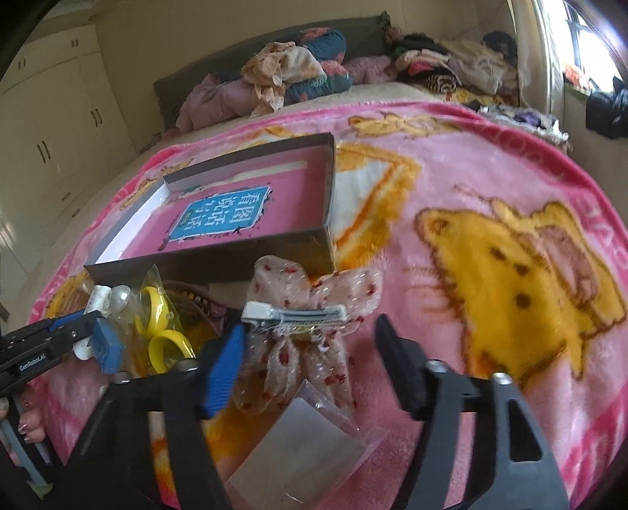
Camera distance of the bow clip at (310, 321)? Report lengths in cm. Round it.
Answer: 11
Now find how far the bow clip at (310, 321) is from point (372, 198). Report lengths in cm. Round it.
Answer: 15
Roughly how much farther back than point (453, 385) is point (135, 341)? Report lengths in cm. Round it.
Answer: 9
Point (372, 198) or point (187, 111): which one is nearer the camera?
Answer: point (372, 198)
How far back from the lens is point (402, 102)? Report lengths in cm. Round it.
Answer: 53
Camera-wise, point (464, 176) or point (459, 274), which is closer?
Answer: point (459, 274)
